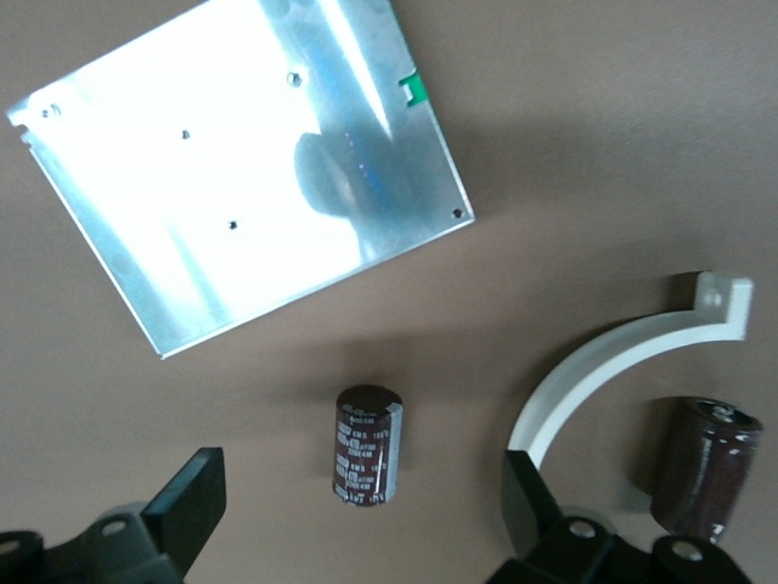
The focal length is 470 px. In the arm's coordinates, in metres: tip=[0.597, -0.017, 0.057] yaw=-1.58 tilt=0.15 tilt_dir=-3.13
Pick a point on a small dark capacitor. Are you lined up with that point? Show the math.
Small dark capacitor: at (366, 445)
Going straight down, the gripper lands at: (368, 424)
Gap right in the picture: about -0.001 m
Gap up in the picture: about -0.010 m
Picture right, in the arm's axes = (cos(yaw), sin(yaw)) = (cos(-1.58), sin(-1.58)) = (-0.009, -1.000)
Picture up, in the arm's axes = (-sin(yaw), cos(yaw)) = (1.000, -0.009)
Move = gap right * picture right + gap up * picture up = -0.001 * (-0.009, -1.000) + (-0.010) * (1.000, -0.009) = (-0.010, 0.001) m
Goal = tip + move = (0.597, -0.017) + (-0.010, 0.001) = (0.587, -0.016) m
Length of the move = sqrt((-0.010)^2 + 0.001^2) = 0.010 m
Lined up (within 0.02 m)? 0.010 < 0.02, so yes
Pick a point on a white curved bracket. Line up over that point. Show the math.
White curved bracket: at (608, 357)
Going straight down, the gripper lands at: (368, 424)
Gap right in the picture: about 0.102 m
Gap up in the picture: about 0.026 m
Picture right, in the arm's axes = (cos(yaw), sin(yaw)) = (cos(-1.58), sin(-1.58)) = (-0.009, -1.000)
Picture up, in the arm's axes = (-sin(yaw), cos(yaw)) = (1.000, -0.009)
Move = gap right * picture right + gap up * picture up = 0.102 * (-0.009, -1.000) + 0.026 * (1.000, -0.009) = (0.025, -0.102) m
Goal = tip + move = (0.597, -0.017) + (0.025, -0.102) = (0.622, -0.119) m
Length of the move = sqrt(0.025^2 + (-0.102)^2) = 0.105 m
Lined up before moving (within 0.02 m)? 0.105 >= 0.02, so no
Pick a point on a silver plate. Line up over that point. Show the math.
Silver plate: at (243, 164)
Going straight down, the gripper lands at: (368, 424)
Gap right in the picture: about -0.039 m
Gap up in the picture: about 0.106 m
Picture right, in the arm's axes = (cos(yaw), sin(yaw)) = (cos(-1.58), sin(-1.58)) = (-0.009, -1.000)
Picture up, in the arm's axes = (-sin(yaw), cos(yaw)) = (1.000, -0.009)
Move = gap right * picture right + gap up * picture up = -0.039 * (-0.009, -1.000) + 0.106 * (1.000, -0.009) = (0.106, 0.038) m
Goal = tip + move = (0.597, -0.017) + (0.106, 0.038) = (0.703, 0.021) m
Length of the move = sqrt(0.106^2 + 0.038^2) = 0.113 m
Lined up before moving (within 0.02 m)? 0.113 >= 0.02, so no
